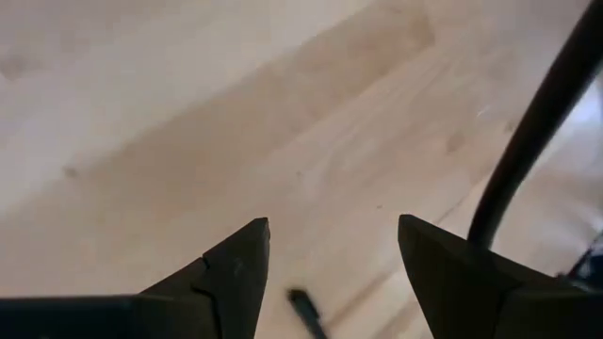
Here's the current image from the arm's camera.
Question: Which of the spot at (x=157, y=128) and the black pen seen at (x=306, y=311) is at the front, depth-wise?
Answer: Should be the spot at (x=157, y=128).

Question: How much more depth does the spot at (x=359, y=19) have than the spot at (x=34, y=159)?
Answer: The spot at (x=359, y=19) is 2.6 in farther back.

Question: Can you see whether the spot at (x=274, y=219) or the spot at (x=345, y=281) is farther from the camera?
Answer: Farther: the spot at (x=345, y=281)

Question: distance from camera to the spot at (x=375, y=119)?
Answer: It's 8.9 in away.

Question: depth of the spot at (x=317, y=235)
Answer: The camera is 8.6 in from the spot at (x=317, y=235).

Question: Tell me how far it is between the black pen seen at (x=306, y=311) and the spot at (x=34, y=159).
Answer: Approximately 7.3 in.

